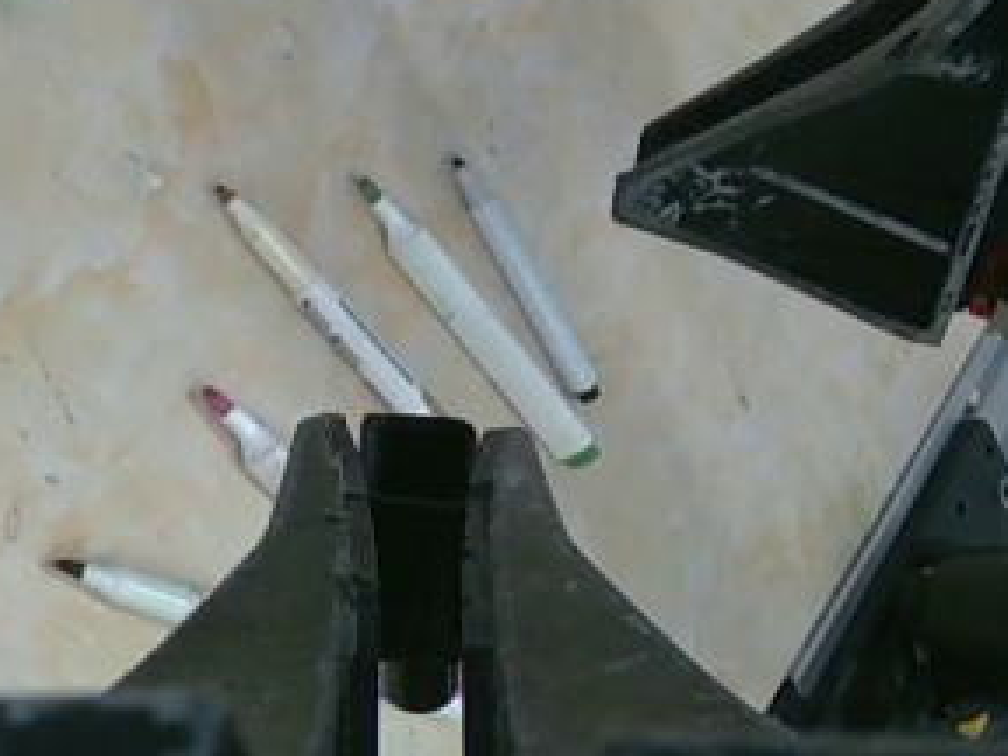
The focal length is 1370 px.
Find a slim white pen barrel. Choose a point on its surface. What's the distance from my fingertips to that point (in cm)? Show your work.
Where the fingertips would meet: pixel (436, 462), depth: about 14.9 cm
Slim white pen barrel: pixel (537, 299), depth: about 40.9 cm
Ahead = object depth - fingertip depth = 40.9 - 14.9 = 26.0 cm
Right of the fingertips: about 3.2 cm
Down from the fingertips: about -1.5 cm
Total distance = sqrt(ahead^2 + right^2 + down^2) = sqrt(26.0^2 + 3.2^2 + (-1.5)^2) = 26.2 cm
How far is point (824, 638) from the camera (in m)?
0.492
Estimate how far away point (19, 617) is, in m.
0.289
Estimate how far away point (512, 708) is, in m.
0.076
